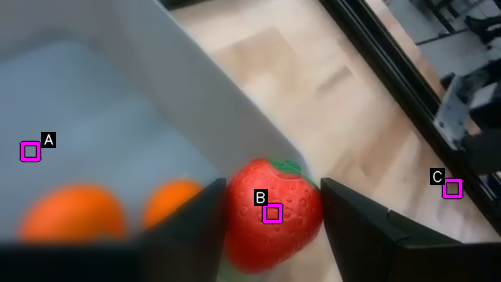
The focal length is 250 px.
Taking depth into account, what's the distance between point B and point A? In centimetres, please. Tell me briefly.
About 15.4 centimetres apart.
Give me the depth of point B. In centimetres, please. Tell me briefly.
Somewhere near 9.0 centimetres.
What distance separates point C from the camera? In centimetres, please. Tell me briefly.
Estimated at 35.5 centimetres.
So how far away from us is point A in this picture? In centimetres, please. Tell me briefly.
Its depth is about 15.1 centimetres.
